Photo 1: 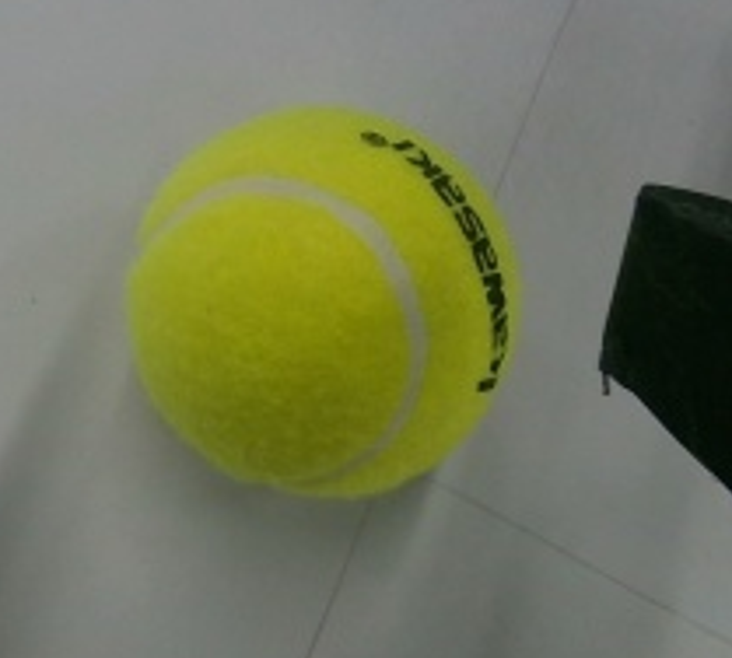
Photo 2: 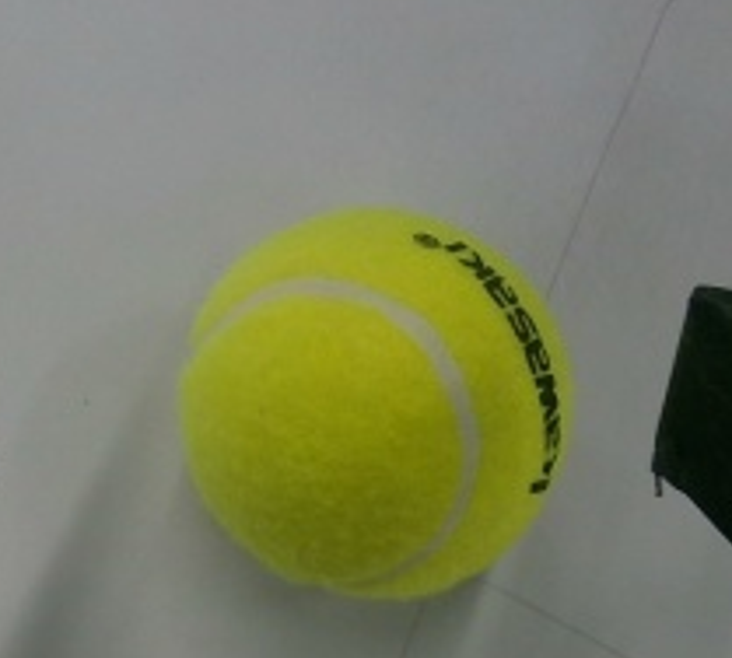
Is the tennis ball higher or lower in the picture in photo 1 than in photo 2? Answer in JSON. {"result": "higher"}
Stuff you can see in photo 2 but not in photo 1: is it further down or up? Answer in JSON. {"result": "up"}
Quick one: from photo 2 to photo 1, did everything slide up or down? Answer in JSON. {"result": "up"}
